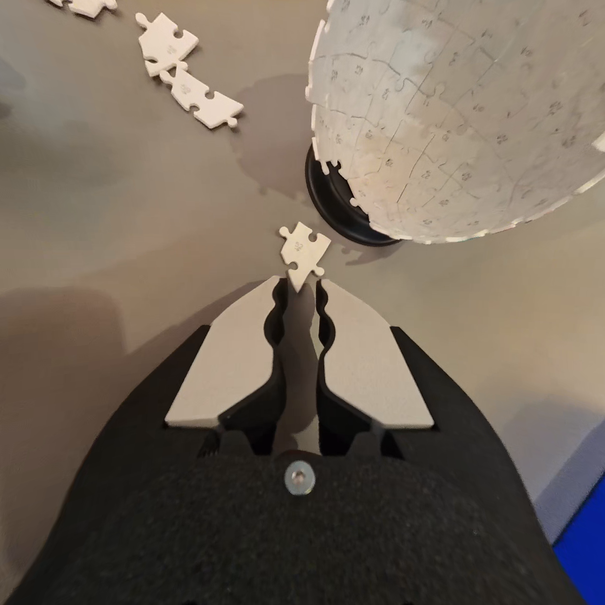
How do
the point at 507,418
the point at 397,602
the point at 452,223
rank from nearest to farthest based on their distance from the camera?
the point at 397,602 < the point at 452,223 < the point at 507,418

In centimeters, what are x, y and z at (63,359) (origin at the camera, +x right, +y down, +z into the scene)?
(-10.9, 2.6, 11.5)

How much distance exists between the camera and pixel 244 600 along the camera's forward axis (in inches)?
1.43

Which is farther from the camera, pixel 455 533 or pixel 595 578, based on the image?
pixel 595 578

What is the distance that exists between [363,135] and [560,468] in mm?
277

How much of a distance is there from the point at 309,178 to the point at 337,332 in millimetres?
111

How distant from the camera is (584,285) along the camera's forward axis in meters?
0.224

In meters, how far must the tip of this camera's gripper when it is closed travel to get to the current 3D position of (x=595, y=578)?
0.248

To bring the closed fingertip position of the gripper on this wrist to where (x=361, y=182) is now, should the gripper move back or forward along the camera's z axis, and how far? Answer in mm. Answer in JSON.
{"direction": "forward", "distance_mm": 24}

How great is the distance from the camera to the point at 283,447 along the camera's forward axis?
5.37 inches

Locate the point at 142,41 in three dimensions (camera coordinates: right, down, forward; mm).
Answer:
(-90, -146, 142)

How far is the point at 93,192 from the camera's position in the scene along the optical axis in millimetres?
128

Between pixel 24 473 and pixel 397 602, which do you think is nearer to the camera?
pixel 397 602

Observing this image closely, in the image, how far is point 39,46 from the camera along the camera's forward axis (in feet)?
0.426

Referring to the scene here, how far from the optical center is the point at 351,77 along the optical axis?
0.144 meters

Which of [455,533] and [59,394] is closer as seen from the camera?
[455,533]

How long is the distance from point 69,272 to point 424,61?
222 mm

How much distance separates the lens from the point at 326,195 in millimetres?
157

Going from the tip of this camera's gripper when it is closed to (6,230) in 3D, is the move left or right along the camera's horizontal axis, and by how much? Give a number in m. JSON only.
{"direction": "left", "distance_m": 0.135}

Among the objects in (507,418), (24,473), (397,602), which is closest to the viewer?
(397,602)

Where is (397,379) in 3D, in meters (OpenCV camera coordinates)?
(0.028, 0.022, 0.074)

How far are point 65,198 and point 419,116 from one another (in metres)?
0.207

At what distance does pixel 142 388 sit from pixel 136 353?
6.5 centimetres

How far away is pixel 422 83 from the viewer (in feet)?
0.507

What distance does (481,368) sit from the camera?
181 mm

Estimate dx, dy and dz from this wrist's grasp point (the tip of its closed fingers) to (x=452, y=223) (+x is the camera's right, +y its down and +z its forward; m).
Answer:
(0.087, -0.035, 0.004)

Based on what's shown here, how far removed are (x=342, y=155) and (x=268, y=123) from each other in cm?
5.1
